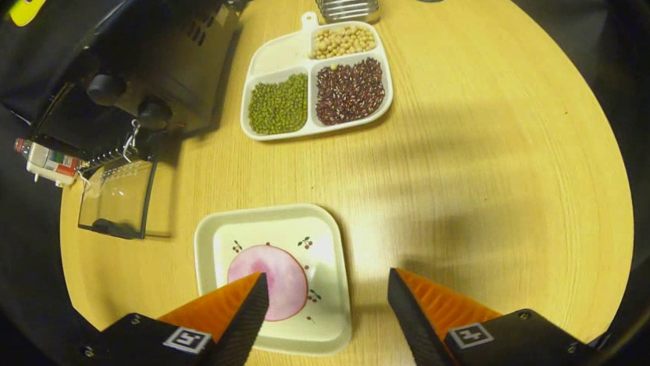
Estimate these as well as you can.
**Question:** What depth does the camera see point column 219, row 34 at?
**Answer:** 0.269 m

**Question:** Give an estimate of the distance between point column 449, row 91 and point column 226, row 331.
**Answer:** 0.265 m

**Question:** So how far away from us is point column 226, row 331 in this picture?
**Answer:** 0.080 m

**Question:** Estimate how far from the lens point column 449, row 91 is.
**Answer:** 0.205 m

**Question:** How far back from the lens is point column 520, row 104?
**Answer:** 0.177 m

